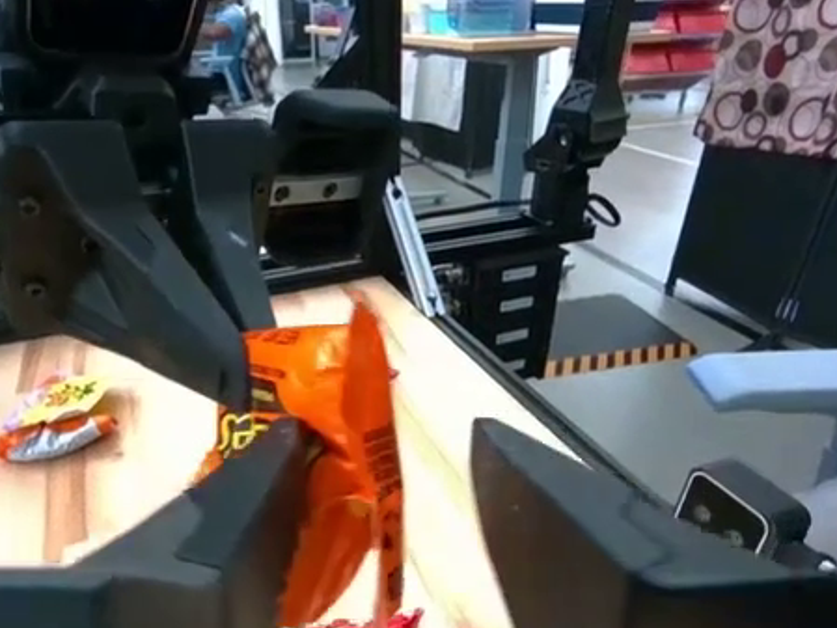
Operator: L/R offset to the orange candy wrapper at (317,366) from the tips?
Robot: Left: 1.3cm
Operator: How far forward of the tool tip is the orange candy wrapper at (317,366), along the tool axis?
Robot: 0.8cm
